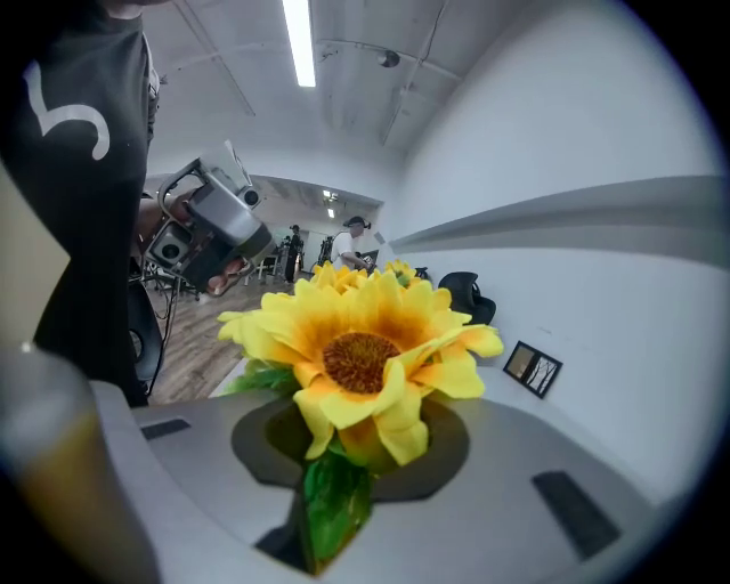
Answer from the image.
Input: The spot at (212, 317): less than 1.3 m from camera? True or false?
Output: False.
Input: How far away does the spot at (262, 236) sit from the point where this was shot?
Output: 0.10 m.
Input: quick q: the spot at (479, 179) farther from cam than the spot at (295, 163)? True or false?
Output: False.
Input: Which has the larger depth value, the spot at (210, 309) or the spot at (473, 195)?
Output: The spot at (210, 309).
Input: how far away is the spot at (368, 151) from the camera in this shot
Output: 2.29 m.
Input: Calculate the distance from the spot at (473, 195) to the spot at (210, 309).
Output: 3.15 m.
